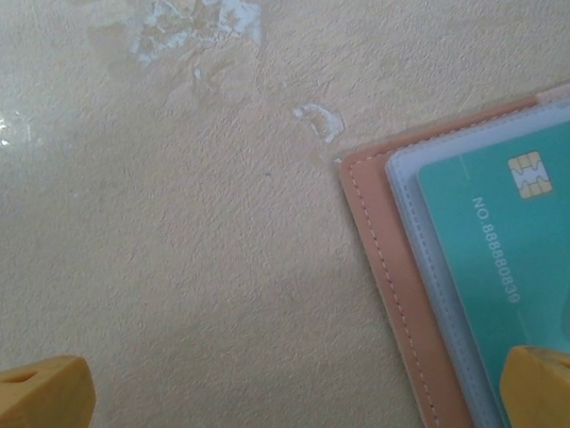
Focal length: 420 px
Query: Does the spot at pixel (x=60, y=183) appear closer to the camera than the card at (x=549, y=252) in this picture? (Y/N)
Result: N
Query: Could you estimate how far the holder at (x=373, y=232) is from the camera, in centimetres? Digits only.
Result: 11
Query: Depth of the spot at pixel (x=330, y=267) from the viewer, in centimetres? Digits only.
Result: 11
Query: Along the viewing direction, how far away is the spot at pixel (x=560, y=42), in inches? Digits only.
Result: 5
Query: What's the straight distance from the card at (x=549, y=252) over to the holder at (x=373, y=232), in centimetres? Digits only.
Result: 4
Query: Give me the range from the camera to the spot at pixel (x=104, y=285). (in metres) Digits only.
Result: 0.12
